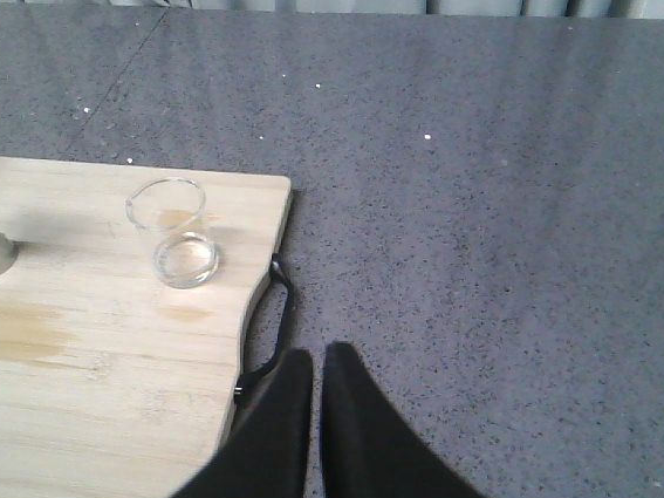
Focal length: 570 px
1. Which of pixel (505,406) and pixel (291,243) is at the greater distance from the camera?
pixel (291,243)
2. Which of pixel (34,490) and pixel (357,489) is at the greater distance from the camera?
pixel (34,490)
3. Which of pixel (211,217) and pixel (196,432) is at the greater distance from the camera?
pixel (211,217)
